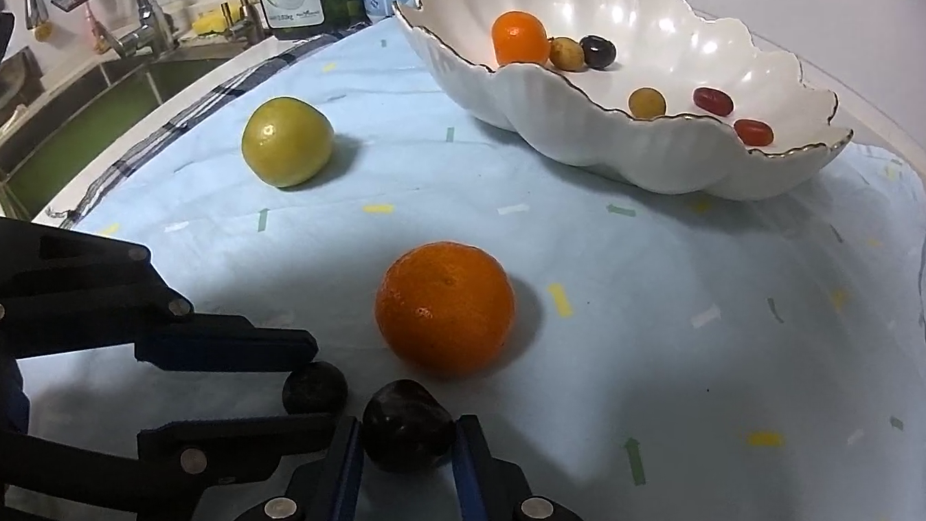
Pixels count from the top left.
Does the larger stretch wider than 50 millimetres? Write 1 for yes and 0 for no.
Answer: 0
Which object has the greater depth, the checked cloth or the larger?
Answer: checked cloth
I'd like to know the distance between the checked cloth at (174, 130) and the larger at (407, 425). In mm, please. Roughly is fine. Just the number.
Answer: 307
